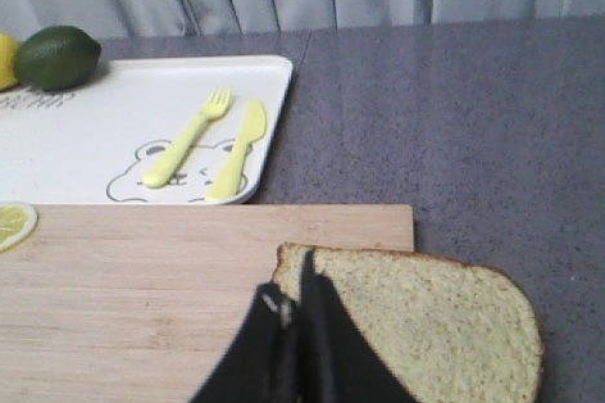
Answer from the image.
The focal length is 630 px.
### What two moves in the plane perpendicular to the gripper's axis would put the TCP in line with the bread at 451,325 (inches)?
3.2 in to the right, 4.9 in down

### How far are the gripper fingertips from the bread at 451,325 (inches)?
Approximately 9.1 in

